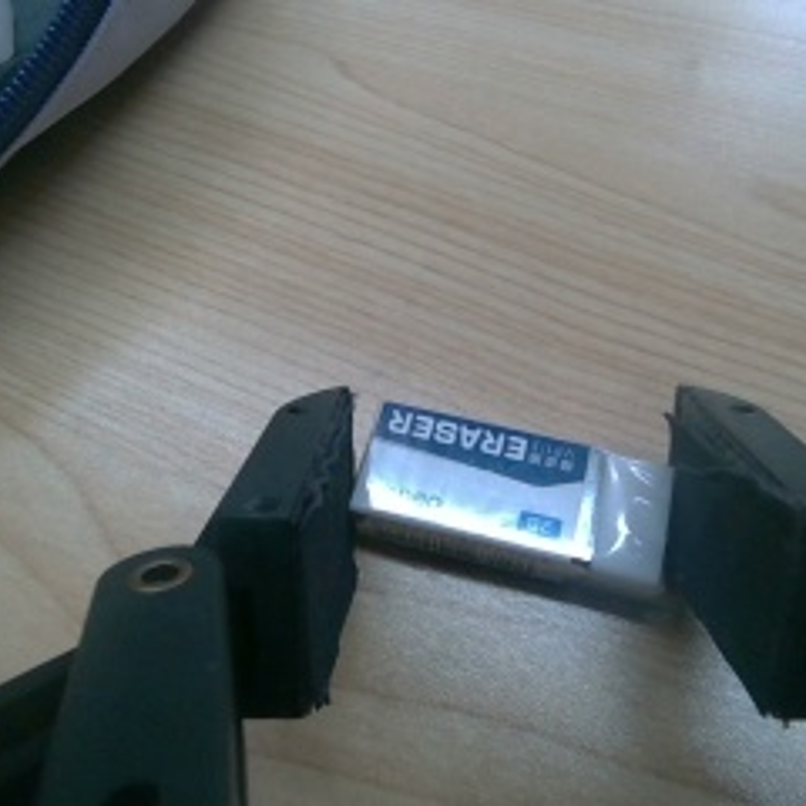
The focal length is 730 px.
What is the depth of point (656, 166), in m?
0.142
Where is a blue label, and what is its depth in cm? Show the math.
Location: (535, 461)
Edges: (378, 423), (587, 471)
Span in the image = √((587 − 378)² + (471 − 423)²) = 214 px
Physical span ≈ 2.6 cm
Distance = focal length × physical span / span in the image = 730 × 2.6 / 214 = 8.9 cm
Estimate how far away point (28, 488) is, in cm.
11.4
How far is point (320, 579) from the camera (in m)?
0.075
